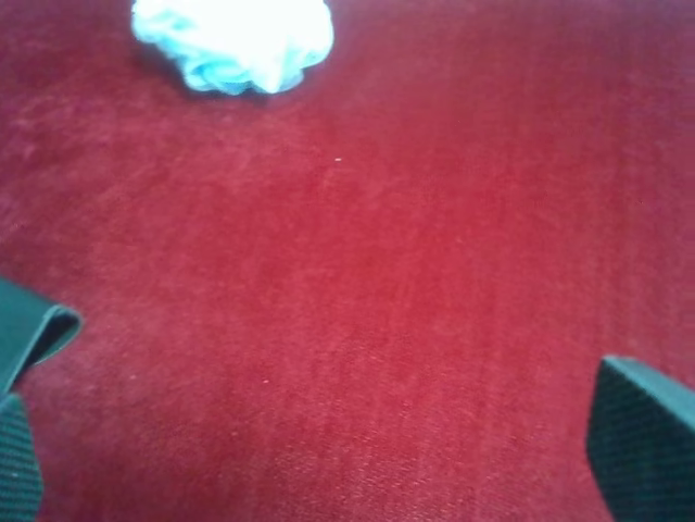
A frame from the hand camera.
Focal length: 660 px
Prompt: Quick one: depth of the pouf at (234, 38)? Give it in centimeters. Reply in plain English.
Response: The z-distance from the camera to the pouf at (234, 38) is 46.0cm.

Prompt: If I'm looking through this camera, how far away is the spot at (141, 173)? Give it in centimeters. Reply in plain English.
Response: The camera sees the spot at (141, 173) at a depth of 47.5cm.

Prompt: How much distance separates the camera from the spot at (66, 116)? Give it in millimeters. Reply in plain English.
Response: In camera coordinates, the spot at (66, 116) has a depth of 507mm.

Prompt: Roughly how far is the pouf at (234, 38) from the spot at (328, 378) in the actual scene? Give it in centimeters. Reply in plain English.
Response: From the pouf at (234, 38) to the spot at (328, 378) it is 24.3cm.

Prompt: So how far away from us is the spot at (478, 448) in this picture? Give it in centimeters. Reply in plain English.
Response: From the lens, the spot at (478, 448) is about 36.5cm away.

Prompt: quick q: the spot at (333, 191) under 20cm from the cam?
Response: No.

